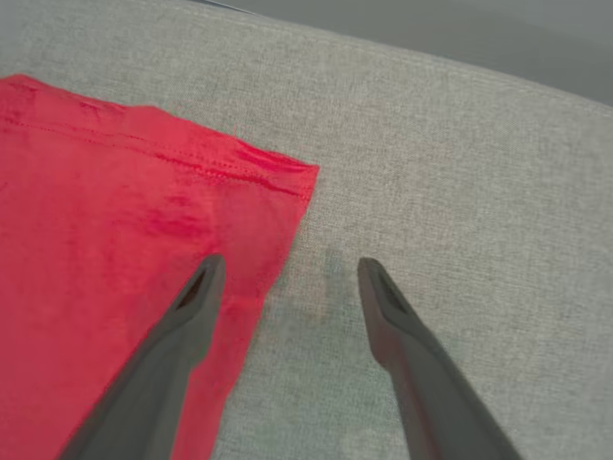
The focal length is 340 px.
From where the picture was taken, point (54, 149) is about 0.156 m away.
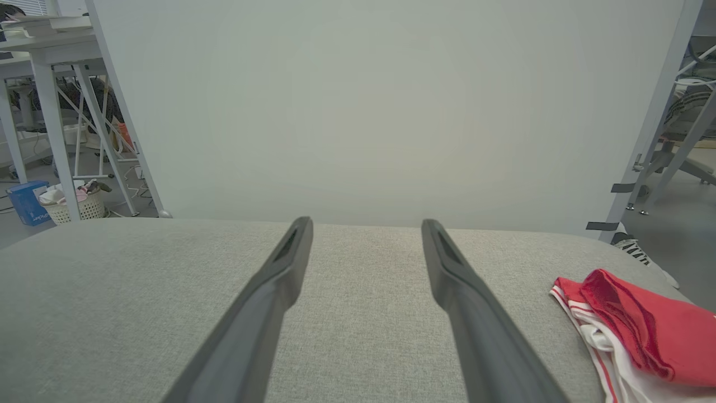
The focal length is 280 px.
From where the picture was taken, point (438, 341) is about 0.256 m away.
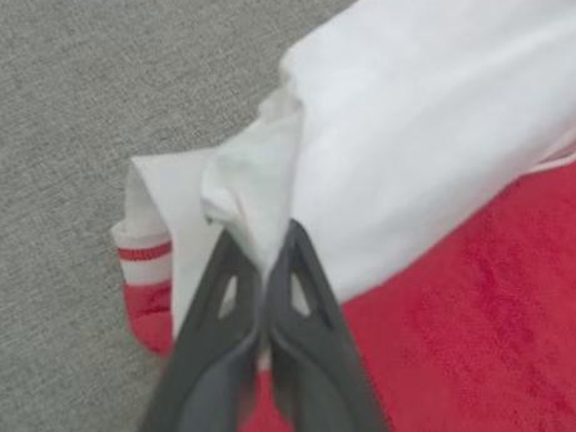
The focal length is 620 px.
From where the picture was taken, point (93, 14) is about 0.198 m away.
